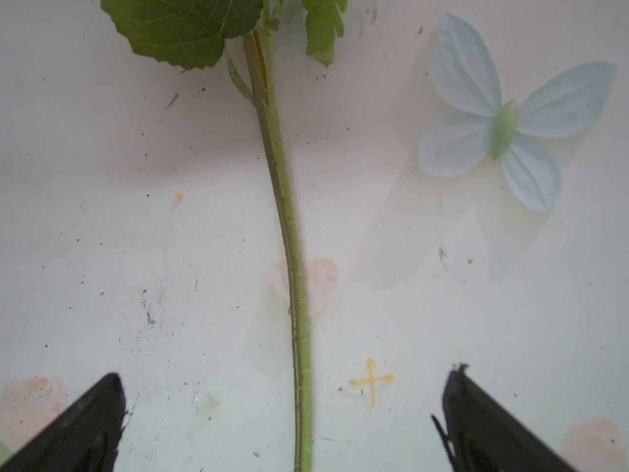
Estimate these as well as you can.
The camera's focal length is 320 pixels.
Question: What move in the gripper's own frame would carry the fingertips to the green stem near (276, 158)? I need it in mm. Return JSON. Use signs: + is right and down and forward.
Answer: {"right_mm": -5, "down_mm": -27, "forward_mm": 111}

